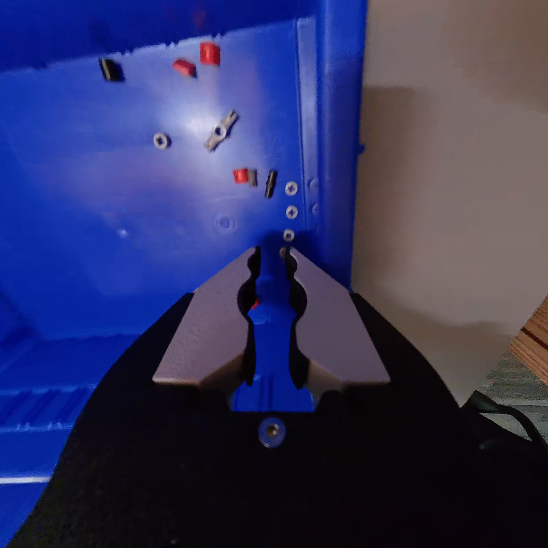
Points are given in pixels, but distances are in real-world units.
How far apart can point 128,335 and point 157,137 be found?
0.562 ft

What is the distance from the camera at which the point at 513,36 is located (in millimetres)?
111

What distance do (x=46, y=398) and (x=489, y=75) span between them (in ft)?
1.13

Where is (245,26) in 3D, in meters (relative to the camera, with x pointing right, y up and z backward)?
(-0.013, 0.115, -0.107)

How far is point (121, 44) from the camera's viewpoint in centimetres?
10.8

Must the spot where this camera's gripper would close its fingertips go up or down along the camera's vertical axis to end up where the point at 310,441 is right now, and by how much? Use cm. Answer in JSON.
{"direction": "down", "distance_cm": 5.0}

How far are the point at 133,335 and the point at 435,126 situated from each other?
10.78 inches

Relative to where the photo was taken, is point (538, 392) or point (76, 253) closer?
point (76, 253)

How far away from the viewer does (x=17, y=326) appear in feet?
0.68

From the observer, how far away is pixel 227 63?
0.12 m

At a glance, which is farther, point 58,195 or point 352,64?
point 58,195

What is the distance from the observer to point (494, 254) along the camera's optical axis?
0.17 meters

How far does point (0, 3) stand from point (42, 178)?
0.09 metres

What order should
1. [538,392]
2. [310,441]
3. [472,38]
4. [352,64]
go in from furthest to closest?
1. [538,392]
2. [472,38]
3. [352,64]
4. [310,441]

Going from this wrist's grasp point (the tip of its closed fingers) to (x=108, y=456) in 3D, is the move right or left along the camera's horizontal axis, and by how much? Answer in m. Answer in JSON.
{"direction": "left", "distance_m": 0.036}

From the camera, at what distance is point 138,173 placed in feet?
0.47

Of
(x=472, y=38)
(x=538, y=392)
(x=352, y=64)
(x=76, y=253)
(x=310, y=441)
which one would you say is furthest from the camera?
(x=538, y=392)

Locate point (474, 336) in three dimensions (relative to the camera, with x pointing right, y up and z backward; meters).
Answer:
(0.183, -0.057, -0.210)

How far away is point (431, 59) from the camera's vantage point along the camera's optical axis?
11.6 cm

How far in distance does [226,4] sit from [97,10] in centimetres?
4.9

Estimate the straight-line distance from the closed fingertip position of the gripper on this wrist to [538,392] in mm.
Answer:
2076

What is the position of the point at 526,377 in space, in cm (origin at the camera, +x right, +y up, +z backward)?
(140.9, -57.5, -128.2)

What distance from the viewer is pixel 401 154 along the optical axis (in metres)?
0.14

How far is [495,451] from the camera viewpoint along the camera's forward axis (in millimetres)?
444

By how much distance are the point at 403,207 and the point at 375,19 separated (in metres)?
0.10

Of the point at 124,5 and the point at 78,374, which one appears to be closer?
the point at 124,5

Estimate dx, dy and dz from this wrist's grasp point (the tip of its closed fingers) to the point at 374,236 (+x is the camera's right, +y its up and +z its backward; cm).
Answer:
(7.2, 1.3, -1.2)
